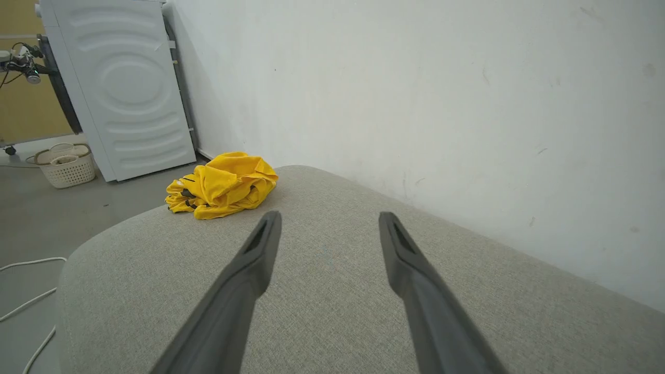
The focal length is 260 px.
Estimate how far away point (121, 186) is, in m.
1.467
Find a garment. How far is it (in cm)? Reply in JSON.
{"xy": [229, 185], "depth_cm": 39.2}
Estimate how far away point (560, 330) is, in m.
0.246
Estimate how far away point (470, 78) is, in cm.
45.2
